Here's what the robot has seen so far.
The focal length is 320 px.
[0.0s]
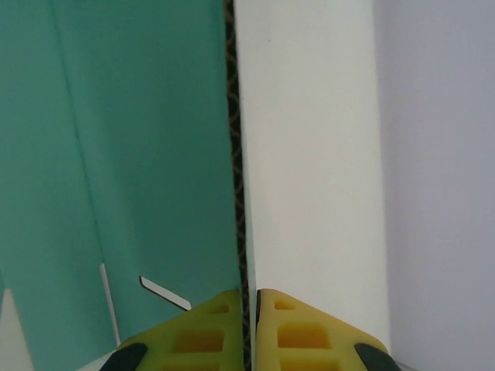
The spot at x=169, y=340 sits 0.065 metres from the camera.
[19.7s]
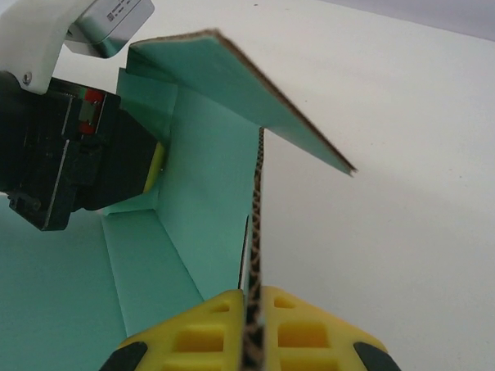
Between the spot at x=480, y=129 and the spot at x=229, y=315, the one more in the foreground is the spot at x=229, y=315.
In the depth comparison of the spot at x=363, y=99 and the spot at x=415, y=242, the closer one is the spot at x=415, y=242.
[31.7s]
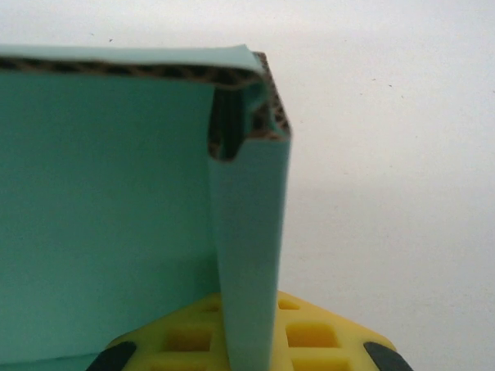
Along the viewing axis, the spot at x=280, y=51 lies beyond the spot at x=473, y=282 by 0.042 metres.
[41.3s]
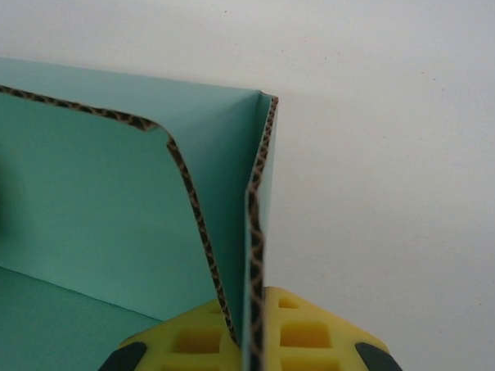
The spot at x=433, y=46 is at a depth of 0.229 metres.
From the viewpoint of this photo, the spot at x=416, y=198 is 0.187 metres away.
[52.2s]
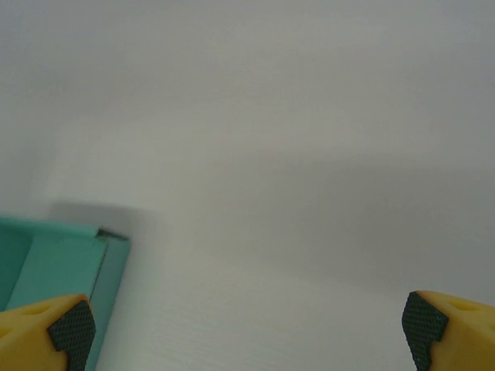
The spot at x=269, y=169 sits 0.261 metres from the camera.
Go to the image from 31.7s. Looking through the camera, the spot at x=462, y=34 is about 0.190 metres away.
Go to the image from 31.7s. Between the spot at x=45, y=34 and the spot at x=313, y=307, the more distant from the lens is the spot at x=45, y=34.
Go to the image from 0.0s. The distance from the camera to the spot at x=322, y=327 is 0.069 metres.
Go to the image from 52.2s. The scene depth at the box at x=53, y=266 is 0.271 metres.
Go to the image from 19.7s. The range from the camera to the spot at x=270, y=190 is 0.264 metres.
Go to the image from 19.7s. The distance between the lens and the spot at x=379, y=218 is 0.246 metres.
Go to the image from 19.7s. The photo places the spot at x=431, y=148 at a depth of 0.287 metres.
